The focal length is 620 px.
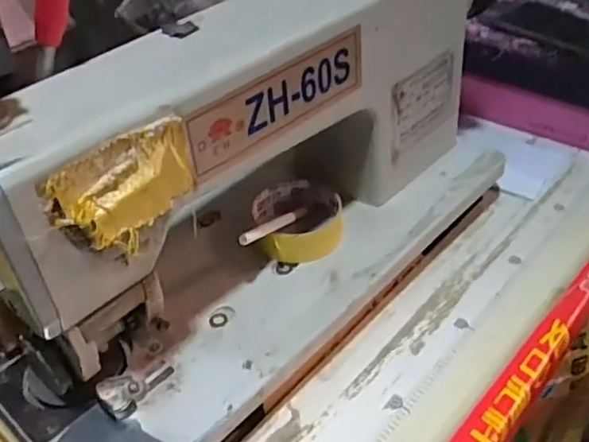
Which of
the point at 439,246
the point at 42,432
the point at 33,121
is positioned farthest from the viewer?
the point at 439,246

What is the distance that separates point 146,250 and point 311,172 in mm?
229

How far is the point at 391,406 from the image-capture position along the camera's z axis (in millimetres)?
476

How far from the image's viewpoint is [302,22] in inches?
16.78

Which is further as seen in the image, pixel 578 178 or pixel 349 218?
pixel 578 178

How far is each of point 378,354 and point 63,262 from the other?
0.277 m

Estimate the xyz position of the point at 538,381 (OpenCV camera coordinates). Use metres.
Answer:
(0.194, 0.127, 0.493)

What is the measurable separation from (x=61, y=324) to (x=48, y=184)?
96 mm

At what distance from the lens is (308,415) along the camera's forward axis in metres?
0.472

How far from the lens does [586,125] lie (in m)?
0.717

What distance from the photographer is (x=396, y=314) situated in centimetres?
54.6

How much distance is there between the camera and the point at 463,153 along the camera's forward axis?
64.1 cm

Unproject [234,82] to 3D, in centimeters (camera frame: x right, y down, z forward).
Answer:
(-3.8, -8.6, 38.5)

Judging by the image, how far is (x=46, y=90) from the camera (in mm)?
366

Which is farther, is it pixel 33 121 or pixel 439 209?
pixel 439 209

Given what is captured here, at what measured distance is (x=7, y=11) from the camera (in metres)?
2.064

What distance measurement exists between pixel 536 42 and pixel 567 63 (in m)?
0.043

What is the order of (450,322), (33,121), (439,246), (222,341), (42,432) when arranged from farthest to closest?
(439,246)
(450,322)
(222,341)
(42,432)
(33,121)

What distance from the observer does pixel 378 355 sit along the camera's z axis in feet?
1.695

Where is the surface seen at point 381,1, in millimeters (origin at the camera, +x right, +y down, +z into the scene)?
(65, -162, 459)

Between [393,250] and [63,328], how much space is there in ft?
0.918

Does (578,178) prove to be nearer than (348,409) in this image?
No

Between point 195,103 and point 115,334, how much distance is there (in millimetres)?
191
